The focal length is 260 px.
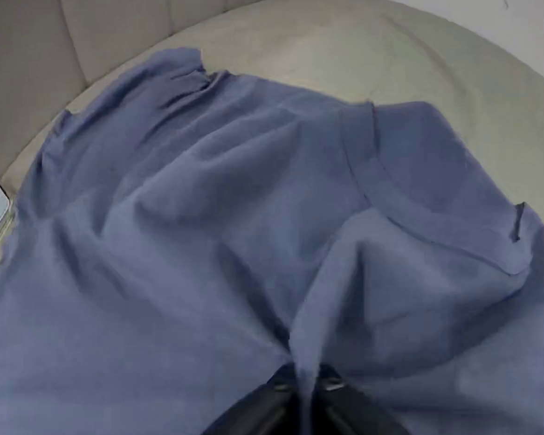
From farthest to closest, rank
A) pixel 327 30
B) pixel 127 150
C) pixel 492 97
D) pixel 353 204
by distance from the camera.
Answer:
pixel 327 30, pixel 492 97, pixel 127 150, pixel 353 204

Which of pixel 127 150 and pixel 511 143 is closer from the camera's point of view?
pixel 127 150

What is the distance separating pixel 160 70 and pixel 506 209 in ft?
1.034

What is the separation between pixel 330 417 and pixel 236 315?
0.069 meters

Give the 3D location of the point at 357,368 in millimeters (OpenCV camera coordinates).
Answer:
(42, 75, 113)

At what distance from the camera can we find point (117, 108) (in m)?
0.207

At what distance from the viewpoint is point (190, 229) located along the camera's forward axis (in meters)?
0.138

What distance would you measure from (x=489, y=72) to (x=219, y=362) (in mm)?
574

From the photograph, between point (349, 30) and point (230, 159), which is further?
point (349, 30)

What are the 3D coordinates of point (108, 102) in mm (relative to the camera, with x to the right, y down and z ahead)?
(-149, -108, 203)

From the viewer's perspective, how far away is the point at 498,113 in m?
0.236

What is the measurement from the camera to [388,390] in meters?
0.108

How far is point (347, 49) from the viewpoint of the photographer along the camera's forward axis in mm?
290

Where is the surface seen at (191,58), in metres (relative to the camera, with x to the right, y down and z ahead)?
(-0.082, -0.158, 0.229)

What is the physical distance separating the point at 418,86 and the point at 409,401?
296mm

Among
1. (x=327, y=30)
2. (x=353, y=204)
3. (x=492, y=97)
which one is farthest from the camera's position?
(x=327, y=30)

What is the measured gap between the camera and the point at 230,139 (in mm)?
163

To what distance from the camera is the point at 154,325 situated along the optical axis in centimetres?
12.8

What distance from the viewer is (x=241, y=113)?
19.5 cm

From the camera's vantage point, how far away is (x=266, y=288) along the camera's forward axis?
13.2cm

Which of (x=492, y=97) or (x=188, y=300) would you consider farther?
(x=492, y=97)

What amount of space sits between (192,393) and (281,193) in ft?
0.392

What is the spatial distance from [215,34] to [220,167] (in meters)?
0.314
